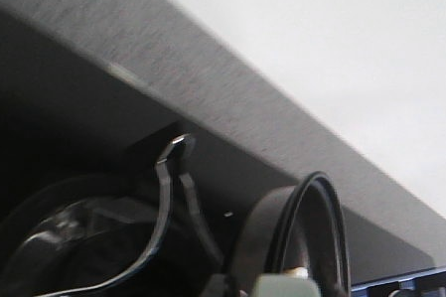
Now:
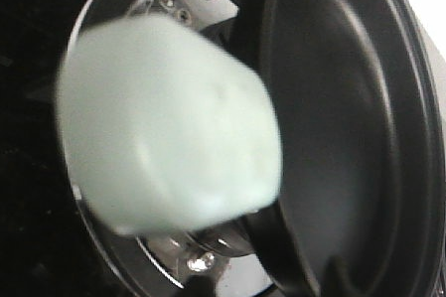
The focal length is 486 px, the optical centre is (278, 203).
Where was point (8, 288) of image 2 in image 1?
out of view
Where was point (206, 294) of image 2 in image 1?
on the gripper
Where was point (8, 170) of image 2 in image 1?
out of view
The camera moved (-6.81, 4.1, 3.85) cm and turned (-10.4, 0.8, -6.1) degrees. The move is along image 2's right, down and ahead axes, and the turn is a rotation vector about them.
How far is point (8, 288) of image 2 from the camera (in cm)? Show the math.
Match in image 1: out of view, so can't triangulate
Estimated depth ≈ 16.1 cm
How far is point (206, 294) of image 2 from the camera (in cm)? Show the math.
Match in image 1: it moves with the camera, so can't triangulate
Estimated depth ≈ 10.5 cm
